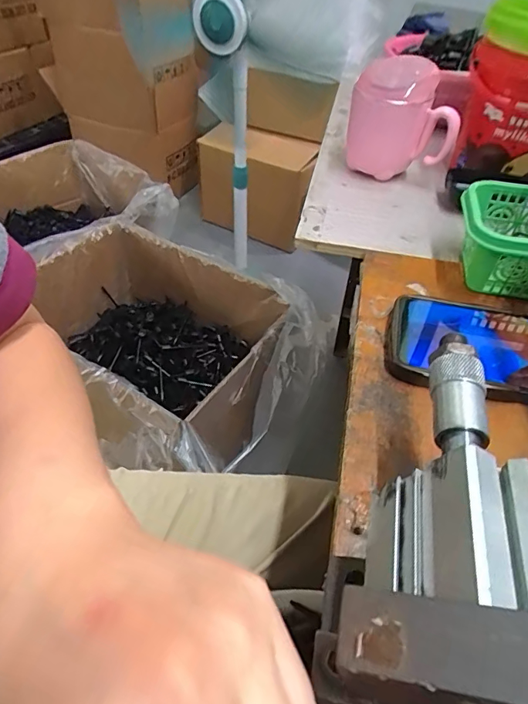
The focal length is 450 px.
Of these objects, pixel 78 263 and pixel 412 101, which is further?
pixel 78 263

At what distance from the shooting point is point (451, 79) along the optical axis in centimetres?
53.5

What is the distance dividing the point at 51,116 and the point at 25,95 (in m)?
0.128

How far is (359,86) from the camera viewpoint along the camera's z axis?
45.2cm

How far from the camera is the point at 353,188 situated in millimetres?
473

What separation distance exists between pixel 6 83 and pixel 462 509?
2.497 metres

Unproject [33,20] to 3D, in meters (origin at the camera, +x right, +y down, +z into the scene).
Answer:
(-0.979, -1.409, 1.918)

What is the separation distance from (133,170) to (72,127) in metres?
0.949

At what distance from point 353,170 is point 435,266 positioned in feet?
0.594

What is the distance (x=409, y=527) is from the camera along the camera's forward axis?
0.518 feet

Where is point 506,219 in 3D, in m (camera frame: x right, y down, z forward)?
(0.208, -0.113, 0.387)

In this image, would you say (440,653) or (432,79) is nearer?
(440,653)

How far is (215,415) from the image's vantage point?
66.9cm

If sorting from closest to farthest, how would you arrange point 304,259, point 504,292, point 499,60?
point 504,292
point 499,60
point 304,259

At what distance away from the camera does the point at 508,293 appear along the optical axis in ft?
1.170

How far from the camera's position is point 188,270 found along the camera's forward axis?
85.8 cm

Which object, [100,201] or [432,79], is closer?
[432,79]

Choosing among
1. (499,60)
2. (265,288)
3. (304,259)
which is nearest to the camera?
(499,60)

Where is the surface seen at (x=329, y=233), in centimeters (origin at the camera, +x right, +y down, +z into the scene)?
(6.0, -10.8, 41.3)

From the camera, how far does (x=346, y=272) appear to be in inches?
60.95

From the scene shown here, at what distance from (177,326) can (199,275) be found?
10.9 cm

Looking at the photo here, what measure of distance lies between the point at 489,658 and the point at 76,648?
93 millimetres

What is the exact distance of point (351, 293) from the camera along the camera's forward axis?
3.596 ft
